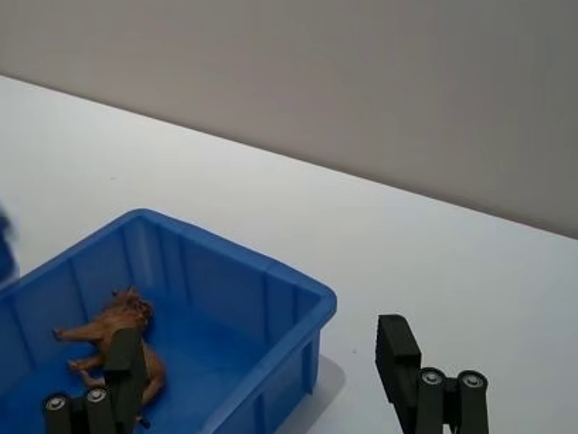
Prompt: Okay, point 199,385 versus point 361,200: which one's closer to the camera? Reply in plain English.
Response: Weighing point 199,385 against point 361,200 for camera distance, the nearer is point 199,385.

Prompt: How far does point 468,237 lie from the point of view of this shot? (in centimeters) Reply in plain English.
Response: Measured from the camera, point 468,237 is 49.8 cm away.

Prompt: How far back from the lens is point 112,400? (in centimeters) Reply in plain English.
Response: The camera's distance to point 112,400 comes out to 14.5 cm.

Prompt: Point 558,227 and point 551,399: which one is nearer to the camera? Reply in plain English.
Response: Comparing point 558,227 with point 551,399, the nearer to the camera is point 551,399.

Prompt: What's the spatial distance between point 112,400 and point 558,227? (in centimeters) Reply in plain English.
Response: Point 558,227 lies at a distance from point 112,400 of about 46.3 cm.

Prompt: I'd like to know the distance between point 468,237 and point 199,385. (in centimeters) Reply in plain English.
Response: Going straight from point 468,237 to point 199,385 covers 26.7 cm.

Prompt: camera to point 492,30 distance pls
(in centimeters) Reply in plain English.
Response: In this image, the depth of point 492,30 is roughly 46.0 cm.

